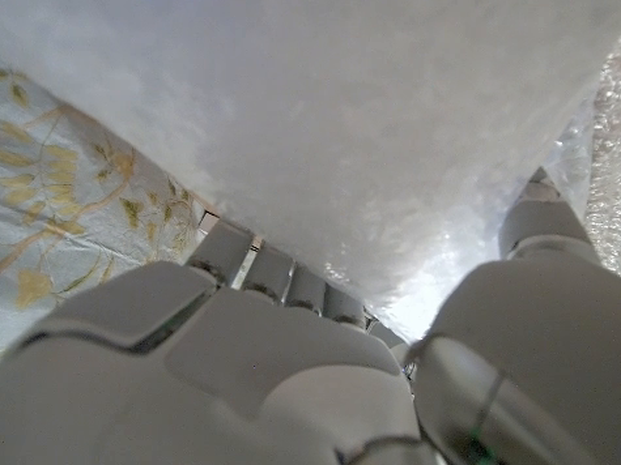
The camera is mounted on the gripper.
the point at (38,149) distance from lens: 14 in
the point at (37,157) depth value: 14 in
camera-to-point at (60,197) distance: 15 in
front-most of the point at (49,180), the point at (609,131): The point at (609,131)
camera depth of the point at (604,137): 5 in
